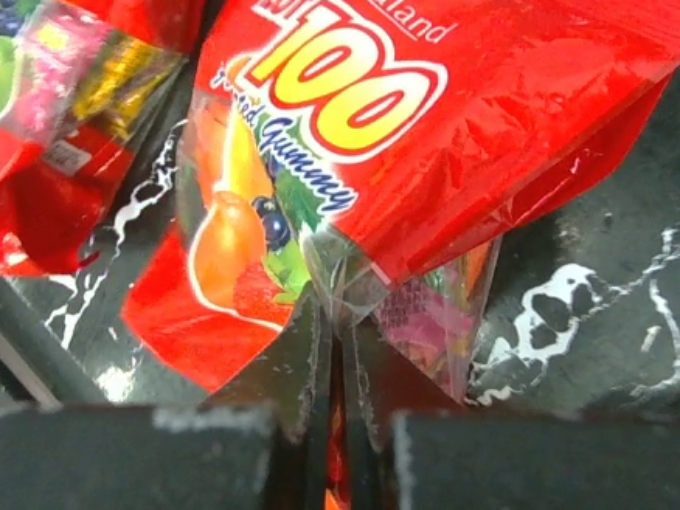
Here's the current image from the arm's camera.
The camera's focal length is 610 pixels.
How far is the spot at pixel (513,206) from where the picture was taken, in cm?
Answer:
about 13.9 centimeters
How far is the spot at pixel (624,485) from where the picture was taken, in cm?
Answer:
about 3.2 centimeters
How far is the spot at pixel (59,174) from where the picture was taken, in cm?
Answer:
about 24.3 centimeters
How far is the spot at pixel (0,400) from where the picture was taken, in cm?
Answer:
about 31.7 centimeters
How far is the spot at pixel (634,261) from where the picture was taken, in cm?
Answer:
about 22.2 centimeters
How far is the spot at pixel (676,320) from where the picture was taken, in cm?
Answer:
about 22.1 centimeters
